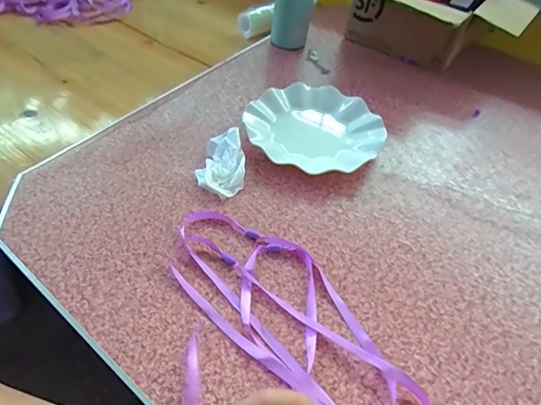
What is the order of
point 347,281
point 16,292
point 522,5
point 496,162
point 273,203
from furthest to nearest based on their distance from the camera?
point 16,292
point 522,5
point 496,162
point 273,203
point 347,281

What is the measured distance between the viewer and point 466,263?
1.426 feet

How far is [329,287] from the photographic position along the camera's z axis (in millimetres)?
398

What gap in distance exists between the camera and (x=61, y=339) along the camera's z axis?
3.562 feet

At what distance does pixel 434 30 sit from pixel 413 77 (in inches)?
2.95

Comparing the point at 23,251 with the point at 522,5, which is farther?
the point at 522,5

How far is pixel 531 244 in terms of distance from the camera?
46.2cm

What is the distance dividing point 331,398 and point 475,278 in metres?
0.205

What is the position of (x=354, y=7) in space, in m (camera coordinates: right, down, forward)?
(0.144, -0.338, 0.683)

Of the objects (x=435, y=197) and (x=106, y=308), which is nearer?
(x=106, y=308)

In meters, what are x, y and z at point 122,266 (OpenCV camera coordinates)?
(-0.154, 0.067, 0.389)

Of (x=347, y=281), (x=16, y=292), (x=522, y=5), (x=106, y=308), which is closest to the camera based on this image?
(x=106, y=308)

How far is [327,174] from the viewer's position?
0.493 metres

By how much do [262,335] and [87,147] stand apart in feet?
1.100

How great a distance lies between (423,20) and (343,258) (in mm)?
446

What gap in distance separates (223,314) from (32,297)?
900 millimetres

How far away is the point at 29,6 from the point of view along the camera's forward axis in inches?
30.98

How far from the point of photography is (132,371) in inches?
12.64

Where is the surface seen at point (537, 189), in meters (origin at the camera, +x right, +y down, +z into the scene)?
(0.337, -0.017, 0.522)

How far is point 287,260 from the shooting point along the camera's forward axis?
1.355ft

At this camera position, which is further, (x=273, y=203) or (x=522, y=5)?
(x=522, y=5)

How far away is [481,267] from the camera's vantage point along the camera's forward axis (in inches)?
17.05

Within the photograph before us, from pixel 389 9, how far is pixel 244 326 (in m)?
0.572
